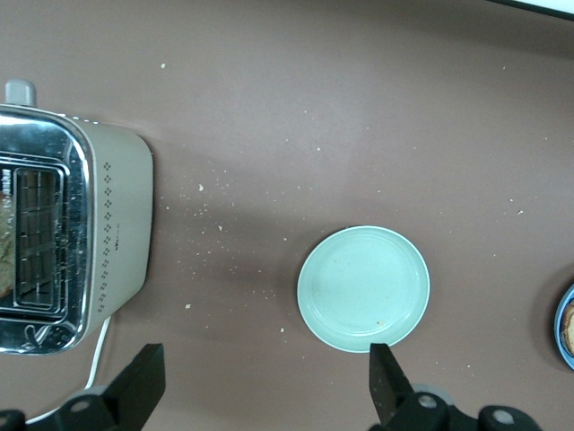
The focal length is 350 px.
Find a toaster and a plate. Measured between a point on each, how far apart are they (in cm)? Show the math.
Toaster: pixel (76, 192), depth ~ 32.9 cm
Plate: pixel (363, 287), depth ~ 53.6 cm
Offset in the image plane ~ 34.3 cm
Depth offset = 53.6 - 32.9 = 20.7 cm
Distance = sqrt(offset in the image plane**2 + depth offset**2) = sqrt(34.3**2 + 20.7**2) = 40.1 cm
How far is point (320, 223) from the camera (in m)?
0.523
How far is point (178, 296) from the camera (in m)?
0.535
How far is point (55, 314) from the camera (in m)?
0.351
